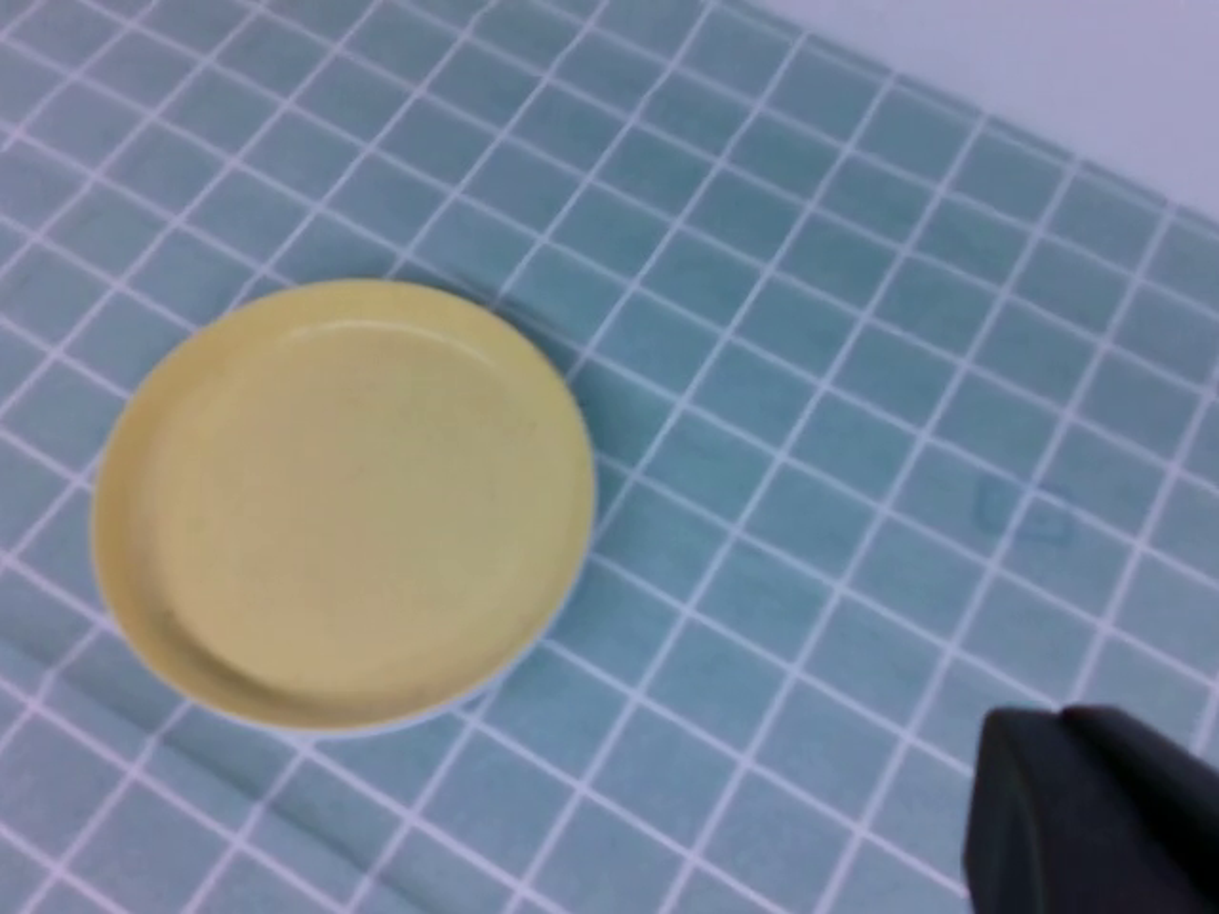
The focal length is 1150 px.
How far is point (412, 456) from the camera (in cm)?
46.9
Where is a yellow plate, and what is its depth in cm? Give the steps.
Pixel: (343, 497)
Edge pixels: (95, 563), (588, 447)
Span in pixels = sqrt((588 - 95)**2 + (563 - 447)**2) = 506 px
True span ~ 19.2 cm
Depth = focal length * true span / span in pixels = 1150 * 19.2 / 506 = 43.6 cm
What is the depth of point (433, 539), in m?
0.454
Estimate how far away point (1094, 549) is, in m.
0.473
